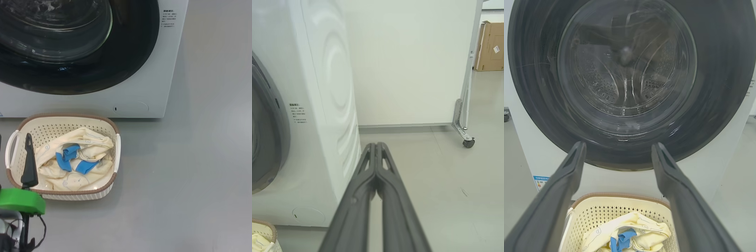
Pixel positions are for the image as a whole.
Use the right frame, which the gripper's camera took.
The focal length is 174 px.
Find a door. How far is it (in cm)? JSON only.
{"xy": [534, 87], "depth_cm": 37.2}
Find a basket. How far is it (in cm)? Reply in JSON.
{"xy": [590, 217], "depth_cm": 48.6}
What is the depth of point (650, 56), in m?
0.372
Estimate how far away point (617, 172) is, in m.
0.498
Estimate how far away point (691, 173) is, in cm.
47.9
